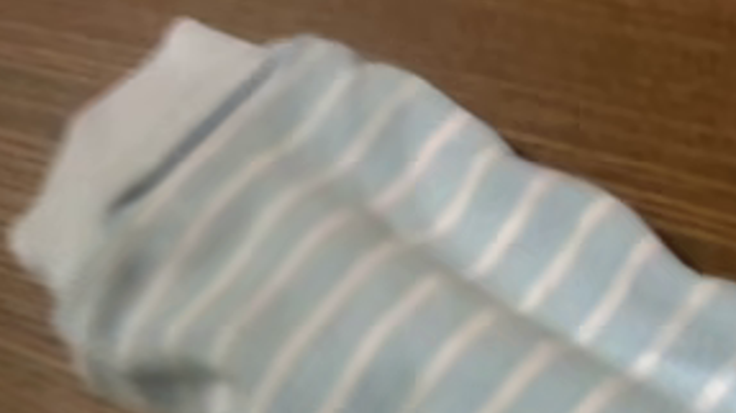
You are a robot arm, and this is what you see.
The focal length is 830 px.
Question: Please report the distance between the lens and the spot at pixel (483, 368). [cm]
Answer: 12.8 cm.

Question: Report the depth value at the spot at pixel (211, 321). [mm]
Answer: 147 mm.

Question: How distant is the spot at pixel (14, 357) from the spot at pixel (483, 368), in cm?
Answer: 10.0 cm.

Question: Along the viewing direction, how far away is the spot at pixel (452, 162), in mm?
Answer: 143 mm.

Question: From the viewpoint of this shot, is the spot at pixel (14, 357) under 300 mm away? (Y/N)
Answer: Y.

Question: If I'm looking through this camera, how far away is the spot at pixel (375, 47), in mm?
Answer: 163 mm.

